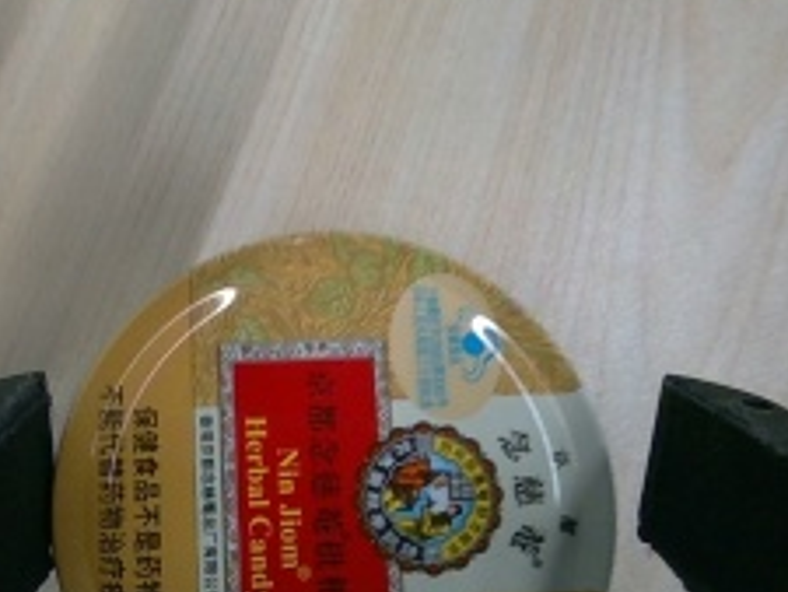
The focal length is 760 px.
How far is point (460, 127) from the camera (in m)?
0.13
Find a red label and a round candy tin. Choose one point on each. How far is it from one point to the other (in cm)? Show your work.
Red label: pixel (313, 569), depth: about 9.3 cm
Round candy tin: pixel (337, 488), depth: about 9.5 cm
Offset in the image plane: about 1.0 cm
Depth offset = 9.5 - 9.3 = 0.2 cm
Distance = sqrt(offset in the image plane^2 + depth offset^2) = sqrt(1.0^2 + 0.2^2) = 1.0 cm
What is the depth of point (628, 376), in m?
0.12
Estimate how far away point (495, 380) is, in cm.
9.8
